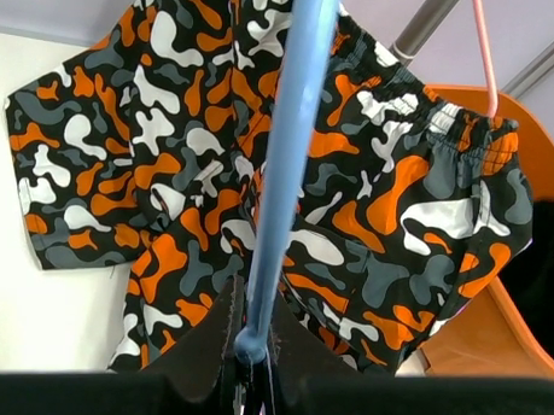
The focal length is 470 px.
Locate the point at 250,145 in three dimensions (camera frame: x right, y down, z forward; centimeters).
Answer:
(-2.7, -6.3, 48.1)

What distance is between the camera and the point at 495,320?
465 millimetres

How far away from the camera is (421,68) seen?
86.6 centimetres

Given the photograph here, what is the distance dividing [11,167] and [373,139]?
0.381 metres

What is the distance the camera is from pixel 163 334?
0.456 metres

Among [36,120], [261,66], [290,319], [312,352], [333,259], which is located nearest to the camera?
[312,352]

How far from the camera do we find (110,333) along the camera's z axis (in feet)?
1.430

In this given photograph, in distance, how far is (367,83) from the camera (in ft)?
1.096

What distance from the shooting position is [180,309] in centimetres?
47.7

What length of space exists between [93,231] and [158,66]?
17.8 centimetres

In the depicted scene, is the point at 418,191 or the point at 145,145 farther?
the point at 145,145

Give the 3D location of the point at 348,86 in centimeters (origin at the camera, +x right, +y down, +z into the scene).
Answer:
(5.1, -8.7, 34.4)

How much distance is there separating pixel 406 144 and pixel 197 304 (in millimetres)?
283

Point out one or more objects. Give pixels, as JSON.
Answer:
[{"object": "blue wire", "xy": [296, 122]}]

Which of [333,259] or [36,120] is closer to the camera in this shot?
[333,259]

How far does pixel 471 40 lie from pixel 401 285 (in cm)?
66.2

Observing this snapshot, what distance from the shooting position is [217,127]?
512 mm

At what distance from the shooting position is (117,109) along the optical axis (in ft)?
1.798
